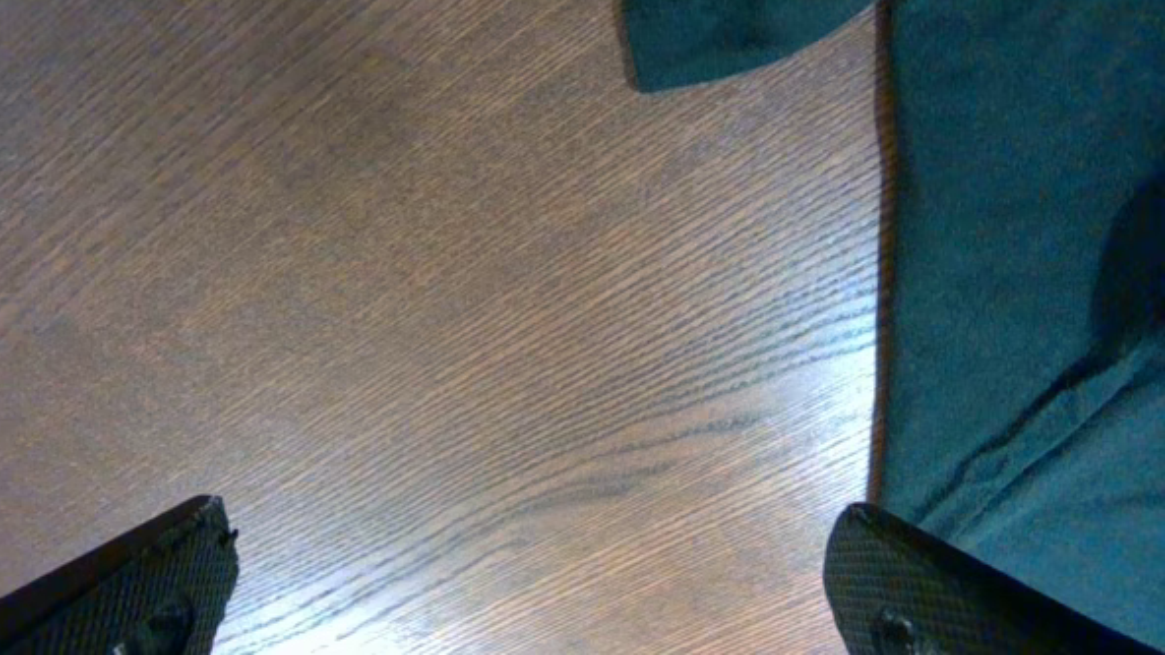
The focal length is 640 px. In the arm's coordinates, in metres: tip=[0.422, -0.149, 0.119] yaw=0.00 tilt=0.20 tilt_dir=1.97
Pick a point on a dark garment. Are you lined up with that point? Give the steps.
Dark garment: pixel (1028, 36)
Spot straight below the gripper: (561, 313)
Gap right in the picture ≈ 0.132 m
Gap up in the picture ≈ 0.086 m
Picture right, in the arm's axes = (cos(yaw), sin(yaw)) = (cos(0.00), sin(0.00)) = (1.000, 0.000)
Picture up, in the arm's axes = (-sin(yaw), cos(yaw)) = (0.000, 1.000)
Move = gap right * picture right + gap up * picture up = 0.132 * (1.000, 0.000) + 0.086 * (0.000, 1.000) = (0.132, 0.086) m
Goal = tip + move = (0.422, -0.149) + (0.132, 0.086) = (0.554, -0.063) m
Length of the move = sqrt(0.132^2 + 0.086^2) = 0.158 m
Lined up (within 0.02 m)? 0.158 >= 0.02, so no
